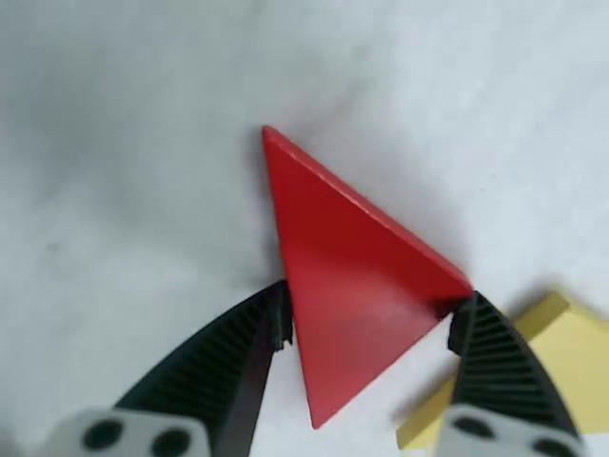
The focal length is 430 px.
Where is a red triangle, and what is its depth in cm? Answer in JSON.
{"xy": [371, 288], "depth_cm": 11.4}
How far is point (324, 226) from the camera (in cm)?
10.5
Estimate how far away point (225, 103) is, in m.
0.096
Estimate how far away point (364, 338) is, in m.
0.123
